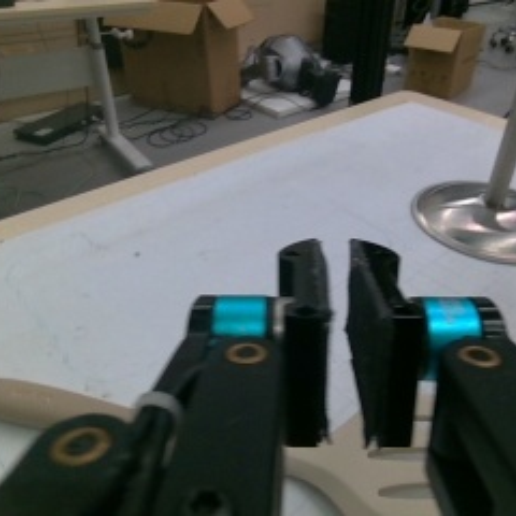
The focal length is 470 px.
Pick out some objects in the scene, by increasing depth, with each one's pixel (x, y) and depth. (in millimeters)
- cardboard box: [181, 56], 2241 mm
- cardboard box: [441, 63], 2651 mm

